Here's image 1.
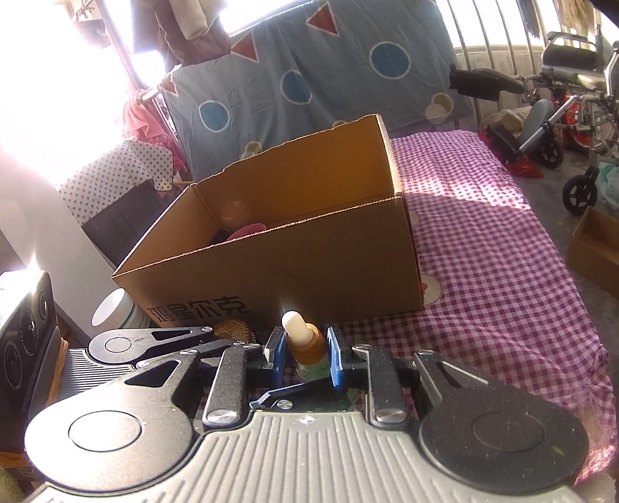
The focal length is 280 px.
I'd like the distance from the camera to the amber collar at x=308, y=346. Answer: 12.6 centimeters
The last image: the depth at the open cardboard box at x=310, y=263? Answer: 19.8 centimeters
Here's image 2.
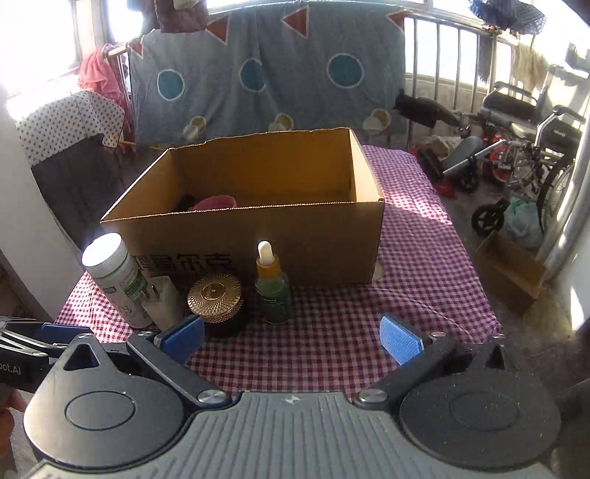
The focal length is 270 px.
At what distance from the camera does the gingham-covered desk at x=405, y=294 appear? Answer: 27.5 centimeters
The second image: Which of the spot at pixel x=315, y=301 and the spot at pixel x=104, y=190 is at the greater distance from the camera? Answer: the spot at pixel x=104, y=190
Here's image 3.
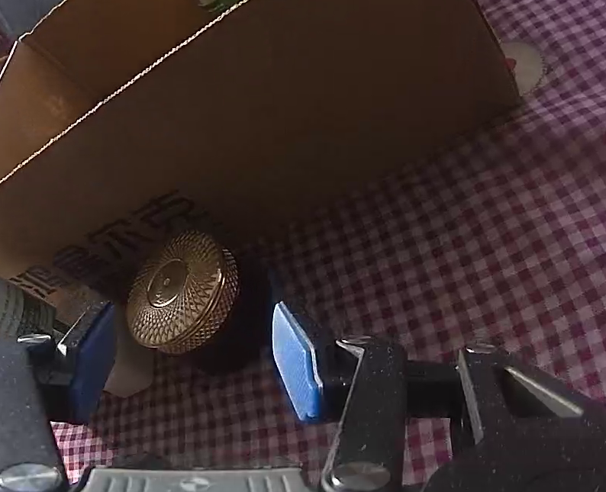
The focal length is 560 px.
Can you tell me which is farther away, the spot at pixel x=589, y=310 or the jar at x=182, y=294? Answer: the jar at x=182, y=294
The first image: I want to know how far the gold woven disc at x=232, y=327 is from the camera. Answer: 22.7 centimeters
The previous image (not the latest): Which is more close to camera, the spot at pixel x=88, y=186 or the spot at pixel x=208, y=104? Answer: the spot at pixel x=88, y=186
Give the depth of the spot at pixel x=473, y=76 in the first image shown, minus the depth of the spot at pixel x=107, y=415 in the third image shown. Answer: 46.1 centimeters
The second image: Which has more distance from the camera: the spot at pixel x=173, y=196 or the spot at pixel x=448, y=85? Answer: the spot at pixel x=448, y=85
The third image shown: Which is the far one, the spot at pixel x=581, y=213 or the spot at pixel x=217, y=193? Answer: the spot at pixel x=217, y=193
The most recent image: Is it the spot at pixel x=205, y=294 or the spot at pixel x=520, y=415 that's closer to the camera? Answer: the spot at pixel x=520, y=415
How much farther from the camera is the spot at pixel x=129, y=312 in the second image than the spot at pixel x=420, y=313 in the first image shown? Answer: 3.5 centimeters
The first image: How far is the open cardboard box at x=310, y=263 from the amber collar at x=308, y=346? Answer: 8.1 centimeters
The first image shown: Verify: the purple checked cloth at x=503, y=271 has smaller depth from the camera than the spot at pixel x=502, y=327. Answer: no
